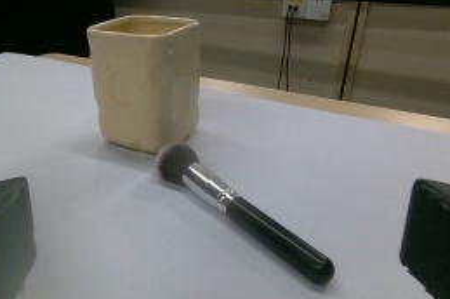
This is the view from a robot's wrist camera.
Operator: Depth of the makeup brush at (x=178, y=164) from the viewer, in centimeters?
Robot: 29.9 cm
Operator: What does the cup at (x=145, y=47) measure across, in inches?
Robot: 3.8 in
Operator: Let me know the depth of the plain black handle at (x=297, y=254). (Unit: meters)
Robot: 0.220 m
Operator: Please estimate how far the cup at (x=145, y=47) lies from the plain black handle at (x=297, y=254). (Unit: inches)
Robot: 7.4 in
